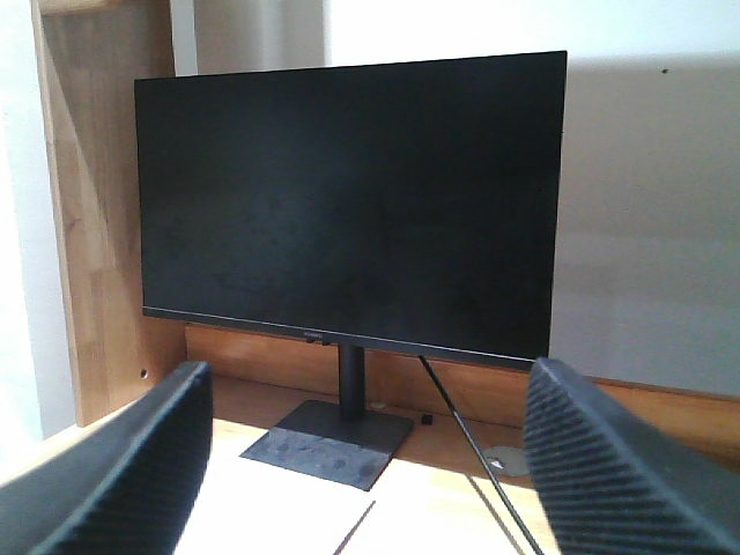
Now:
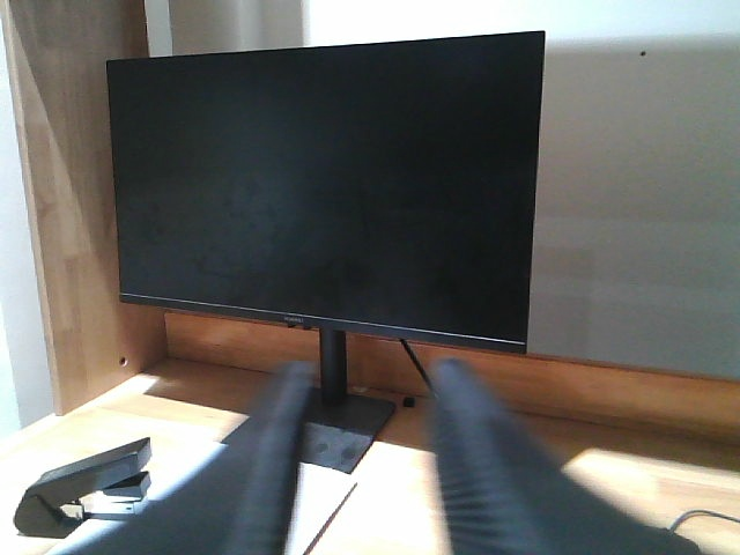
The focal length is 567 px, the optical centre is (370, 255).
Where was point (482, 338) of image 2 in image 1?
[503, 356]
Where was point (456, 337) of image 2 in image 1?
[476, 354]
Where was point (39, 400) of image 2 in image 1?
[62, 411]
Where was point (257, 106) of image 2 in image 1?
[280, 124]
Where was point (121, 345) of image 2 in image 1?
[143, 357]
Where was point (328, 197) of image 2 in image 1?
[349, 213]
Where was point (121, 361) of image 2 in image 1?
[142, 373]
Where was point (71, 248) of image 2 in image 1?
[96, 261]
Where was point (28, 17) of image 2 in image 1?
[59, 38]
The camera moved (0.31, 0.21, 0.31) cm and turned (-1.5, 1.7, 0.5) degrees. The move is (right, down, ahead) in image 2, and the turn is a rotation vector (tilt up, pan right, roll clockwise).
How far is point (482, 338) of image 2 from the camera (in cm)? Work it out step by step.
In image 1: (503, 356)
Lens distortion: small
Corrected for the turn = (503, 356) rotated by (1.5, -1.7, -0.5) degrees = (486, 339)
Shift in x = 486 - 482 = 4 px, too small to triangulate
Depth by eye ≈ 59.3 cm
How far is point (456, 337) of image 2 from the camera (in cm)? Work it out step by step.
In image 1: (476, 354)
Lens distortion: small
Corrected for the turn = (476, 354) rotated by (1.5, -1.7, -0.5) degrees = (459, 337)
Shift in x = 459 - 456 = 3 px, too small to triangulate
Depth by eye ≈ 60.2 cm
